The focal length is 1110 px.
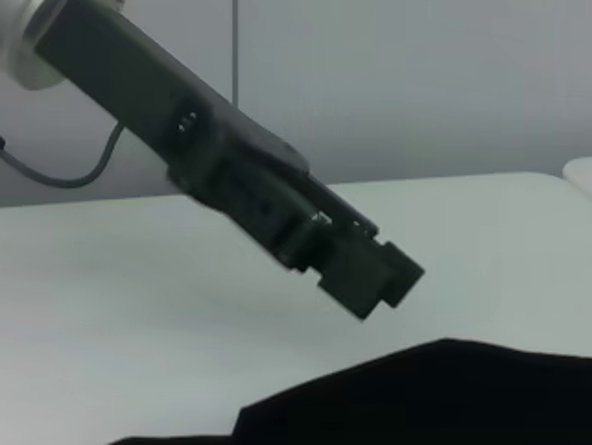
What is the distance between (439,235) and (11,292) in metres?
0.247

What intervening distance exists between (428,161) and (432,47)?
0.278ft

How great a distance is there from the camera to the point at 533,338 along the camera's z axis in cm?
55.3

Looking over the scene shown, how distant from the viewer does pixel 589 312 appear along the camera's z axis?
1.903 ft

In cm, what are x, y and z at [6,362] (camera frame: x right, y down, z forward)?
(-13.5, 6.5, 52.3)

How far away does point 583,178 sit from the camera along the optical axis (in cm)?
74.5

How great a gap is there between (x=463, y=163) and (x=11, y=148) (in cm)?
31.5

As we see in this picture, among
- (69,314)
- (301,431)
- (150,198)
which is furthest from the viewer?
(150,198)

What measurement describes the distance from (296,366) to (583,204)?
0.885ft

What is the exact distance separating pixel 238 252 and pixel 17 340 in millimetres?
143

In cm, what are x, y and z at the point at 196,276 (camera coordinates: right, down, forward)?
(-5.4, 2.9, 60.6)

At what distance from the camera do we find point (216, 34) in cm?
72.6

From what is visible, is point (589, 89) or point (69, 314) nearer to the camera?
point (69, 314)

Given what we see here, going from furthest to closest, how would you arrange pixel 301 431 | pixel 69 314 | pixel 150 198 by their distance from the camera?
1. pixel 150 198
2. pixel 69 314
3. pixel 301 431

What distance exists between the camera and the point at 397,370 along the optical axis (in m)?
0.518

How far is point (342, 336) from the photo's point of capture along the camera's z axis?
0.551 m

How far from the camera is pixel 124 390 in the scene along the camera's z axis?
0.504m

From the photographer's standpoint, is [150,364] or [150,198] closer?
[150,364]

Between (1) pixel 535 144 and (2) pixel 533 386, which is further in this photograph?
(1) pixel 535 144

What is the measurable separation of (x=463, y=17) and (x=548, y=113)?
10.2 centimetres

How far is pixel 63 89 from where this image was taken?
724 millimetres

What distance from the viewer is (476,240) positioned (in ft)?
2.140

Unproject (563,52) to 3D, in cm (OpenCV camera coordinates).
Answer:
(18.6, -11.8, 78.1)
